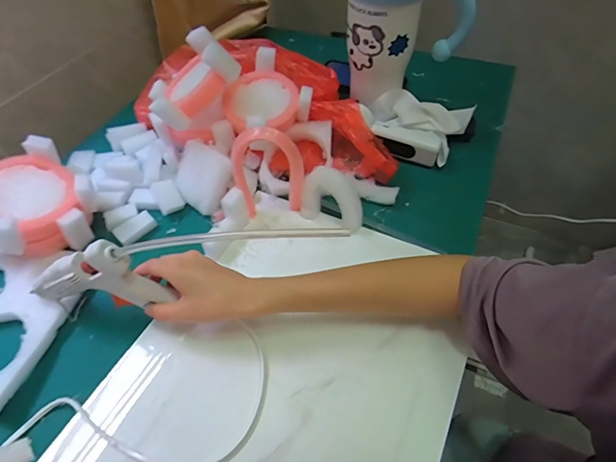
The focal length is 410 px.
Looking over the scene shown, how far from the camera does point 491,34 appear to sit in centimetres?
104.1

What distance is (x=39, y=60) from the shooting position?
0.654 metres

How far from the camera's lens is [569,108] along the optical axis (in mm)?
1073

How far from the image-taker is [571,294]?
0.866ft

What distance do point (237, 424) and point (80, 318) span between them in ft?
0.696

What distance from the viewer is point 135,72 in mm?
845

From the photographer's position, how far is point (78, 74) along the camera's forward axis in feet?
2.372

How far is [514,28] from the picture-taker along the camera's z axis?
1003 mm

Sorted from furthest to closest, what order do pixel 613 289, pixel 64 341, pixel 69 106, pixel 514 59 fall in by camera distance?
pixel 514 59, pixel 69 106, pixel 64 341, pixel 613 289

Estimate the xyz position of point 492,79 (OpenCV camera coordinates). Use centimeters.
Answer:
(32.5, -26.7, 71.6)

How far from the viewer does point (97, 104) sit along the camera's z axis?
2.527ft

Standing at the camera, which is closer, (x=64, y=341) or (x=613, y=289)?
(x=613, y=289)

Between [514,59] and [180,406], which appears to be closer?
[180,406]

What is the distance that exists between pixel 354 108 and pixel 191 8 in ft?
1.824

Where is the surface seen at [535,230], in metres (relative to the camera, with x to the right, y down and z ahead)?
(0.784, -0.003, 1.400)

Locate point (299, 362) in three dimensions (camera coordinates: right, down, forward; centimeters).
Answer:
(-0.8, 12.4, 38.3)

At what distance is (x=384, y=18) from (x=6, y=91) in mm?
571

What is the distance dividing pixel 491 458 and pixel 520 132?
1.011 meters

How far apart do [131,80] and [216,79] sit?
0.460 m

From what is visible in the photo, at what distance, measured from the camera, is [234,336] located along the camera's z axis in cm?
40.4

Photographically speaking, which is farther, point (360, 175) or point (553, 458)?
point (360, 175)

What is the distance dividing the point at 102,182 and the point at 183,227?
0.437 ft

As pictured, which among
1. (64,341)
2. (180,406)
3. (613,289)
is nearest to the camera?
(613,289)
